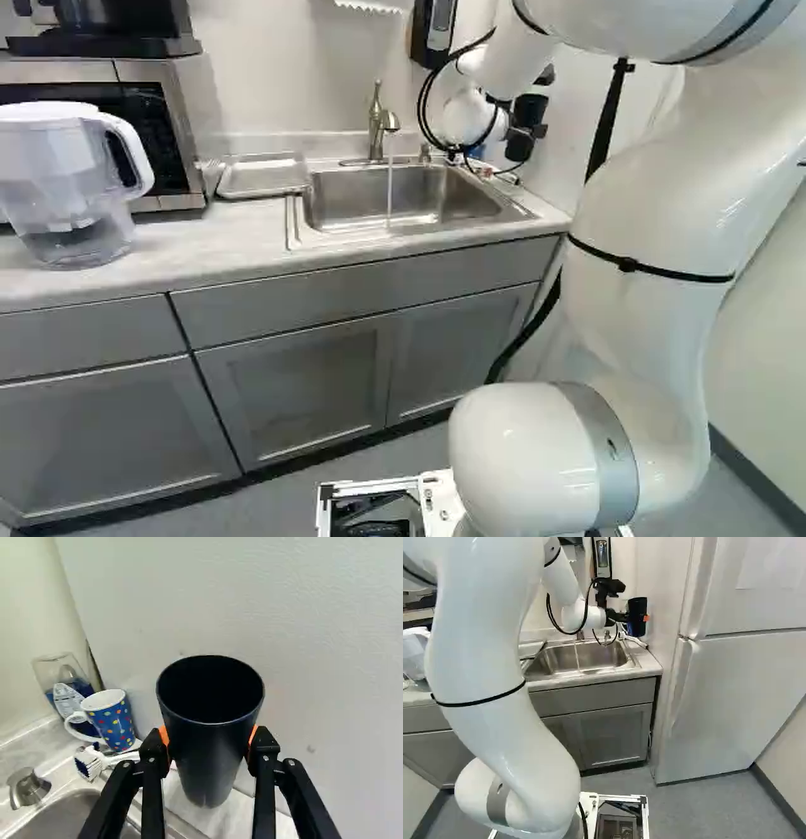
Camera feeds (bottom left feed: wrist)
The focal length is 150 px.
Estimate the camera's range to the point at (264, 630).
0.160 meters.

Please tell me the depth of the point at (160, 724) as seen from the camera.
0.349 meters.

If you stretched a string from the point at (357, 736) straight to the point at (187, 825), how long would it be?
0.279 meters.

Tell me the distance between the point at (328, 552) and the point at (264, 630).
0.073 meters.

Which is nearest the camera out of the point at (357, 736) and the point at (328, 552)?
The point at (328, 552).

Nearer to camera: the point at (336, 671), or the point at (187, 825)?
The point at (336, 671).

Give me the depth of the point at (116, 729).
0.347 meters.

